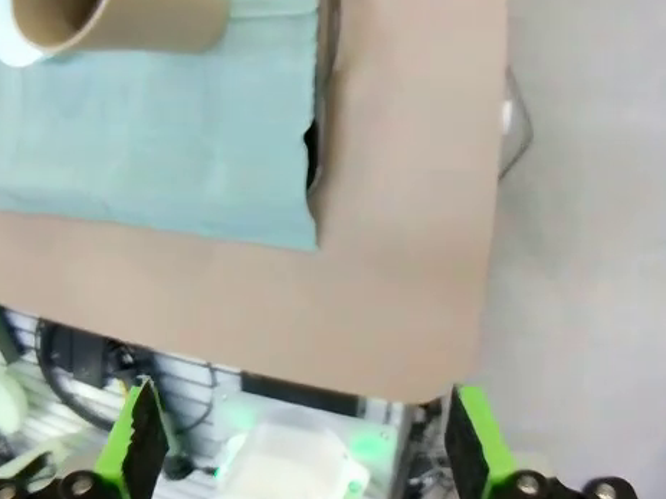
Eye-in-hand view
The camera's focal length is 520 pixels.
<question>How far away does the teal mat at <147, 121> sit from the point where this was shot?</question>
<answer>0.42 m</answer>
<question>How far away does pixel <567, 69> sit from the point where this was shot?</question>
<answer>1.11 m</answer>
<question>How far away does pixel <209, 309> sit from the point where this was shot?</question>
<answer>0.46 m</answer>
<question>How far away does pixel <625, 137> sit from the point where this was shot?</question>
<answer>1.10 m</answer>
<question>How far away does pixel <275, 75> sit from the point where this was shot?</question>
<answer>0.38 m</answer>
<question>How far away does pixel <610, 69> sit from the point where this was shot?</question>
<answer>1.08 m</answer>
